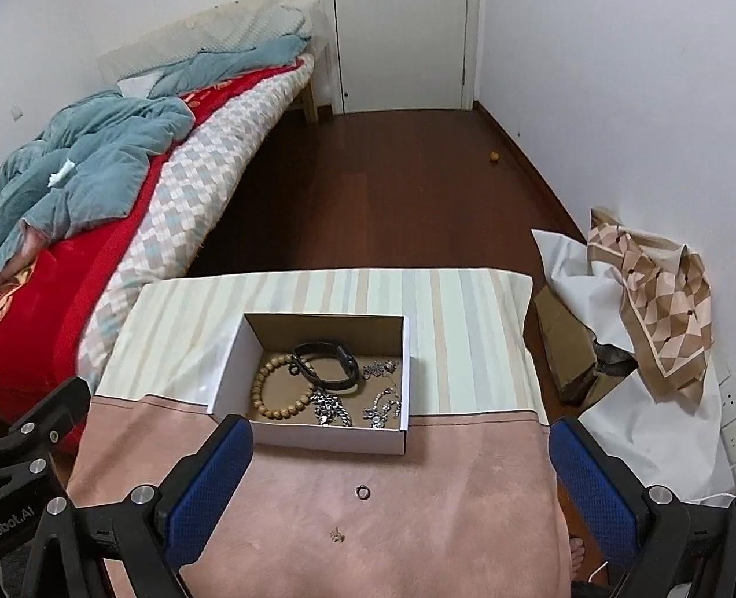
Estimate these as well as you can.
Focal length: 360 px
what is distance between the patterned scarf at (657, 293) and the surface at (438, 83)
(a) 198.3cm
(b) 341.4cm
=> a
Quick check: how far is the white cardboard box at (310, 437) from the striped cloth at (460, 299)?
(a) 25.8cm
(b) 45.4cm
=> a
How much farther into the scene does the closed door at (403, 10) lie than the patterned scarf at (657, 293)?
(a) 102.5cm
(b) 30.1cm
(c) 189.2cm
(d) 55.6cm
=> a
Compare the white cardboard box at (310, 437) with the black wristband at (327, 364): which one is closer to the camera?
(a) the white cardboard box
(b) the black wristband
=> a
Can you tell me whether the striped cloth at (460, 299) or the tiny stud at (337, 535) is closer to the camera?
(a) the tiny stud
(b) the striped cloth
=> a
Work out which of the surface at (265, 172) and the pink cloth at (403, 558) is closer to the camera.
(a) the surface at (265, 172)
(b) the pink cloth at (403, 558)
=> b
